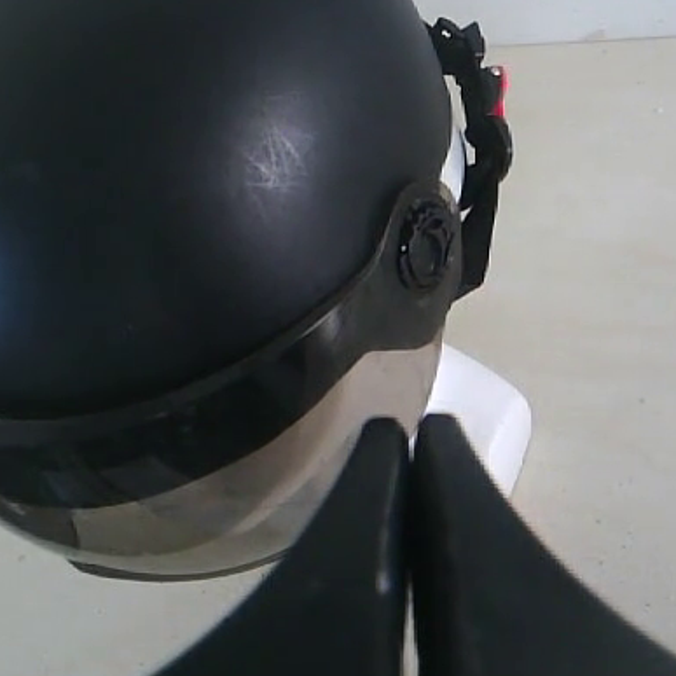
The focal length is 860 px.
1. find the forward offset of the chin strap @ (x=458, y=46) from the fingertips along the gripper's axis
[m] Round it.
0.31 metres
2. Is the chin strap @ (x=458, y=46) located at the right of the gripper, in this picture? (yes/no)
yes
